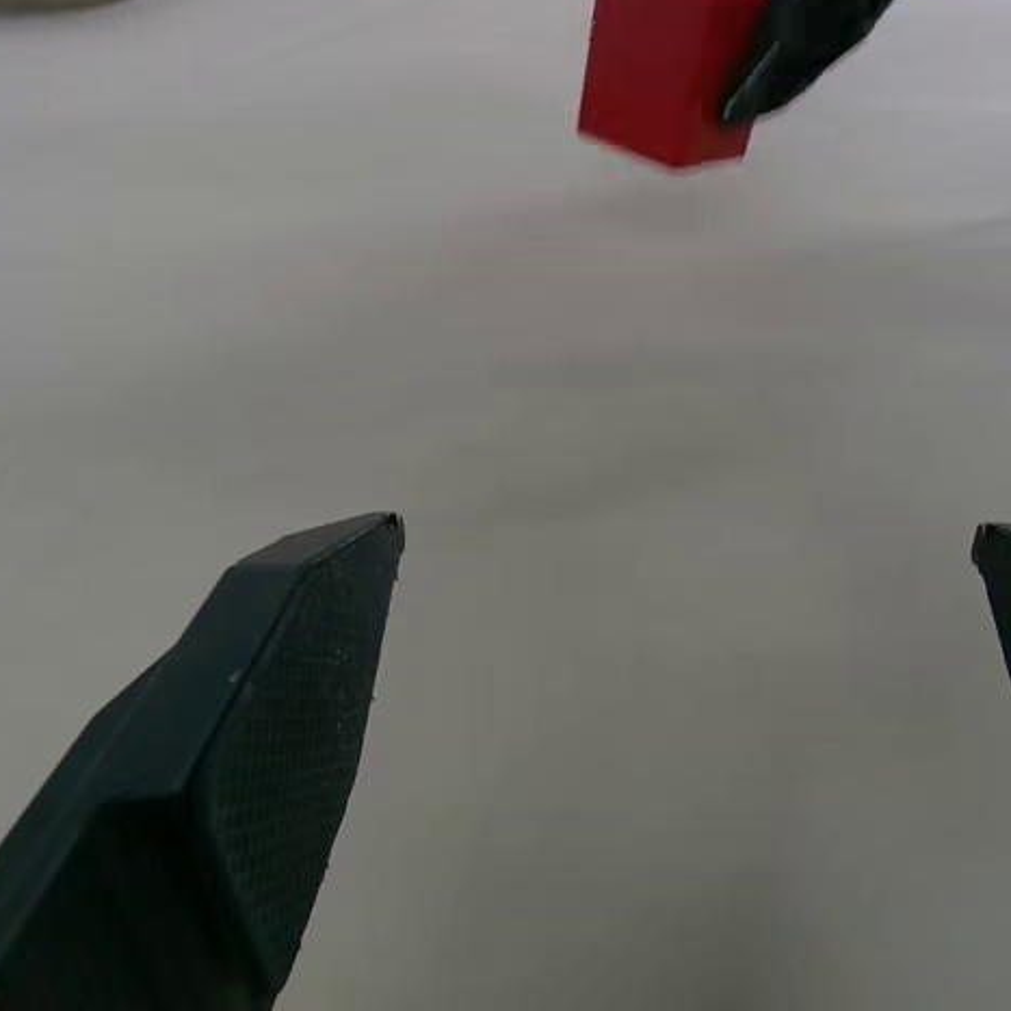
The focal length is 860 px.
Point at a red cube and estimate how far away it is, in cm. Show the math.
Pixel: (672, 31)
Opposite edges: (589, 55), (735, 72)
Size in pixels = √((735 - 589)² + (72 - 55)²) = 147 px
Real size ≈ 3.9 cm
Distance = focal length · real size / size in pixels = 860 · 3.9 / 147 = 22.8 cm
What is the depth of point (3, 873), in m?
0.053
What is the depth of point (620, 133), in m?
0.226
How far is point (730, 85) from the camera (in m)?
0.216
